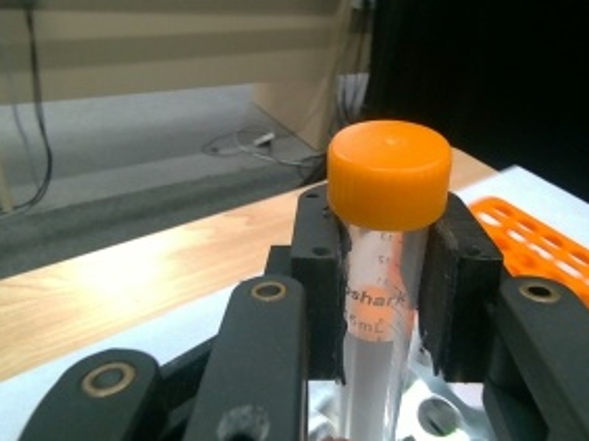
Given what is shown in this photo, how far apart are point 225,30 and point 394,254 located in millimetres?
1525

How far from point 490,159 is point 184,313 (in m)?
1.168

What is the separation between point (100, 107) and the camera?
208.5 centimetres

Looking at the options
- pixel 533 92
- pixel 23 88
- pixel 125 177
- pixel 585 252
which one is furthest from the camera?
pixel 125 177

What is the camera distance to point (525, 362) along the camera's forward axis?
0.062 metres

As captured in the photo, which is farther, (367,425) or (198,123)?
(198,123)

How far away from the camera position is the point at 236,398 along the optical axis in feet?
0.173

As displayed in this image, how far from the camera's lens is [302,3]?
1.541 meters

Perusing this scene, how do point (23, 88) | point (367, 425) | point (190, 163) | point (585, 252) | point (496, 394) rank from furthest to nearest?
point (190, 163), point (23, 88), point (585, 252), point (367, 425), point (496, 394)

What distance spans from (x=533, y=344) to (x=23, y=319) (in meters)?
0.326

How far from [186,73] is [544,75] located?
1056 mm

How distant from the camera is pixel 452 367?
0.273 ft

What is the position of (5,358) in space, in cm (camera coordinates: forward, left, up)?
(28.2, 17.2, -8.3)

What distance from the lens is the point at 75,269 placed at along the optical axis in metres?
0.347

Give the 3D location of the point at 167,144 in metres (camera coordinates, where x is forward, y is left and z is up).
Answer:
(1.877, 0.510, 0.310)

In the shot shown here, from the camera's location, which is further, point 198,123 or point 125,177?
point 198,123

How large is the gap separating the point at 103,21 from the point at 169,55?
20.8cm

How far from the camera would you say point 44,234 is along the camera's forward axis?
1.366 m

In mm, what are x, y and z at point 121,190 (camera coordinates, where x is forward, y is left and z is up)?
(1584, 583, 104)

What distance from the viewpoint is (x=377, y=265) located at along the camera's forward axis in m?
0.090

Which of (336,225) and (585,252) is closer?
(336,225)

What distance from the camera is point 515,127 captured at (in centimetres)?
116.9

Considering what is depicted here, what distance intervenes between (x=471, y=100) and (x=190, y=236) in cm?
112.1
